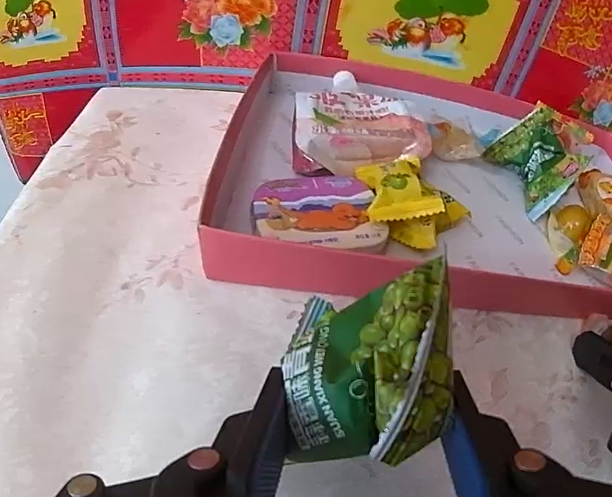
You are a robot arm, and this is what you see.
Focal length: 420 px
How much further away from here is the spouted pouch at pixel <359, 128> than the green pea snack packet at pixel <386, 353>? Answer in centimetres. A rough figure will do. Just the number. Answer: 11
How much further away from here is pixel <9, 218> than pixel <33, 329>? Answer in centimetres. A rough figure will do. Just the number. Answer: 3
How much further away from here is pixel <194, 22> than the pink box at pixel <311, 272>? Answer in centimetres. A rough figure will do. Just the number. Answer: 8
